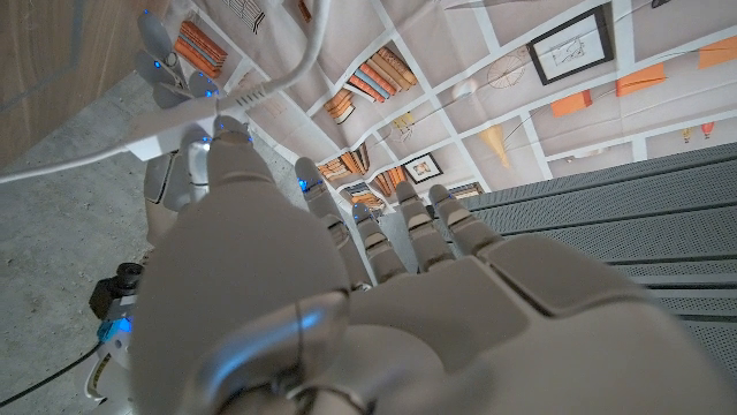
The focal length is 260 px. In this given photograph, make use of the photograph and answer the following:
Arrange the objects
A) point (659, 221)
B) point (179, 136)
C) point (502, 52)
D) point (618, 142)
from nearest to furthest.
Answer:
point (179, 136)
point (502, 52)
point (618, 142)
point (659, 221)

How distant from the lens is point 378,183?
935 mm

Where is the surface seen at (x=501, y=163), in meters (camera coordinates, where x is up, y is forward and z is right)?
(0.128, 0.700, 0.378)

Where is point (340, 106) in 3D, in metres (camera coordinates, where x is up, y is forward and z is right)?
(0.265, 0.690, -0.061)

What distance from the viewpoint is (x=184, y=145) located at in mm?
147

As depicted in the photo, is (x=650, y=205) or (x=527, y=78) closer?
(x=527, y=78)

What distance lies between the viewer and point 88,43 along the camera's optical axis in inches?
17.31

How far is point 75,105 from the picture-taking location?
1.830 feet

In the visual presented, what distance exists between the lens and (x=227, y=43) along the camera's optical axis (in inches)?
25.70

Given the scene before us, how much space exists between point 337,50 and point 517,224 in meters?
1.273

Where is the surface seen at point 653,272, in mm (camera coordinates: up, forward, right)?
(-204, 974, 1103)

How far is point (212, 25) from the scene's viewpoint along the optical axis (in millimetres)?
624

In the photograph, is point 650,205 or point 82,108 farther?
point 650,205

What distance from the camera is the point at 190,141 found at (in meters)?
0.146

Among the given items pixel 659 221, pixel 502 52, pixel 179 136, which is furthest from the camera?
pixel 659 221

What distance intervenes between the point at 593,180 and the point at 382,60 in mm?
1287

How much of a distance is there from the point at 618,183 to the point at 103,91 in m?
1.903

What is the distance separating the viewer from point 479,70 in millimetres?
533

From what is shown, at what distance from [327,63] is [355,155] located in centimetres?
27.8

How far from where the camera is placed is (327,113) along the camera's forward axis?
2.441 feet

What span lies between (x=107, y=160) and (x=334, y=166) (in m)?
0.604

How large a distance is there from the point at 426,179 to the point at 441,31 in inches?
16.12

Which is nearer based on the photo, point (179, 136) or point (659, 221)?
point (179, 136)
